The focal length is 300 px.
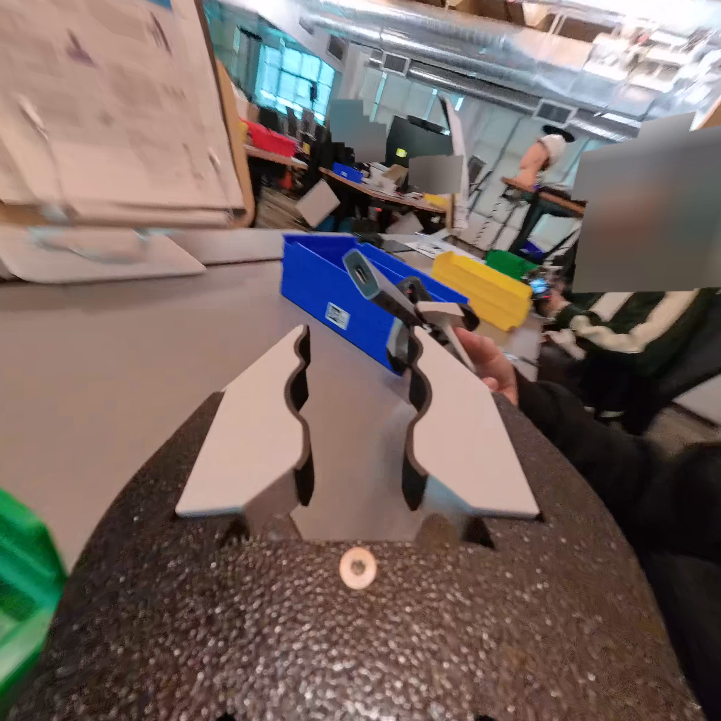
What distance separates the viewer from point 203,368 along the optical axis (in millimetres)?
336

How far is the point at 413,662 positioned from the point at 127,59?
21.74 inches

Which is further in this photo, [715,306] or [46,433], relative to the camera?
[715,306]

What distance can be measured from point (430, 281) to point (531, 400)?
32.0cm

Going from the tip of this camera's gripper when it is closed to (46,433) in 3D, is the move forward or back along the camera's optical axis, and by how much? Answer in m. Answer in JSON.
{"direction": "forward", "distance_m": 0.076}

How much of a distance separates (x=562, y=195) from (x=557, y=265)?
131.6 cm

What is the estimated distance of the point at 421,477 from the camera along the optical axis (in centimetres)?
7.0

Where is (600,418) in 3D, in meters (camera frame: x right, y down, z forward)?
(0.860, 0.207, 1.085)

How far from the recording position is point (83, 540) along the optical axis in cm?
18.7

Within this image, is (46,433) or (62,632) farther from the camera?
(46,433)

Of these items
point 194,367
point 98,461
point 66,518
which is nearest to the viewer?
point 66,518

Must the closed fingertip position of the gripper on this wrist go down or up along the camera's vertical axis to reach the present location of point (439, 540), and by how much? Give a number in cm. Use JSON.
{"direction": "down", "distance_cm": 4.8}

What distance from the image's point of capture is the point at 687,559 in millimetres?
265

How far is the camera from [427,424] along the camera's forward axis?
8.3 centimetres

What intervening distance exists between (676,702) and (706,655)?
0.282 meters

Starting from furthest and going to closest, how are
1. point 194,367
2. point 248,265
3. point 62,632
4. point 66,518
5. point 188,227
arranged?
point 248,265
point 188,227
point 194,367
point 66,518
point 62,632

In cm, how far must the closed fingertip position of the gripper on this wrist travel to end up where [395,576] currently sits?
11.5

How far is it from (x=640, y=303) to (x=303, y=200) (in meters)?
3.341

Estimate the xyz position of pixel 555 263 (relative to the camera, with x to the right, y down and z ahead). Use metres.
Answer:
(1.107, -0.550, 1.713)

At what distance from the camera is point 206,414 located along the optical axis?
0.085 m

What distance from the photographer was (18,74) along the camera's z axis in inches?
10.66

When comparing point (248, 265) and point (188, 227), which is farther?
point (248, 265)

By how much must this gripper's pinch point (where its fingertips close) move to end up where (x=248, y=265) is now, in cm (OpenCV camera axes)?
(-22.0, -17.1, 44.0)

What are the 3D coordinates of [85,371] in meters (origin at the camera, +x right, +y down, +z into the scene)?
(-0.256, 0.011, 0.282)

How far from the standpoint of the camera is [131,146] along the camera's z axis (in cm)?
34.7

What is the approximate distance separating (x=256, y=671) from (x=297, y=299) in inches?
20.30

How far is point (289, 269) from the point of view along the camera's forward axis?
50.6 centimetres
